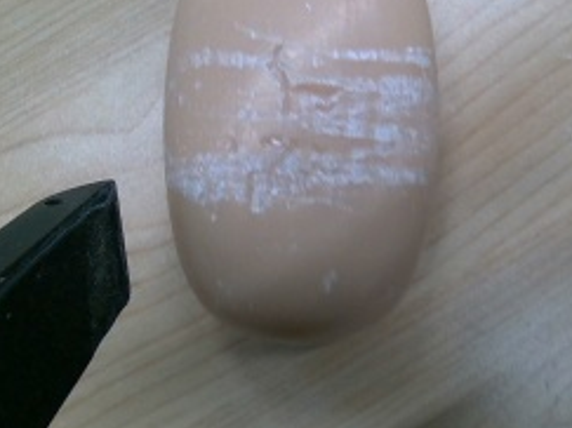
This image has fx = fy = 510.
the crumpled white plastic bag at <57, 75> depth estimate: Crumpled white plastic bag not visible
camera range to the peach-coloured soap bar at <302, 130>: 9.6cm
